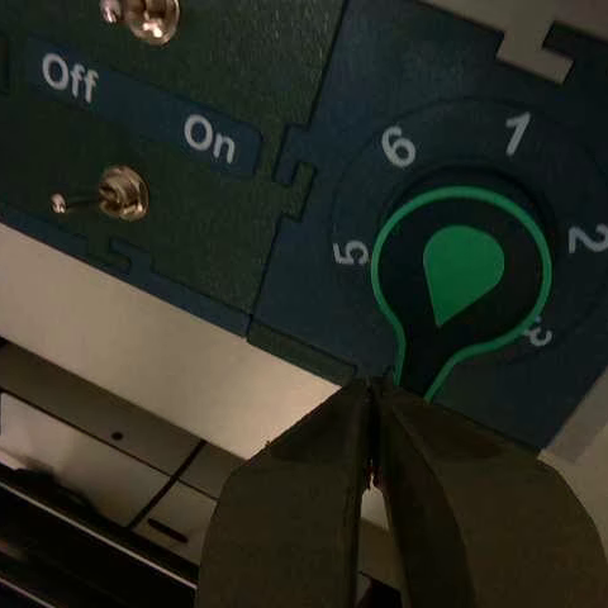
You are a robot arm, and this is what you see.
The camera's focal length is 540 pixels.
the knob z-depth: 12.4 cm
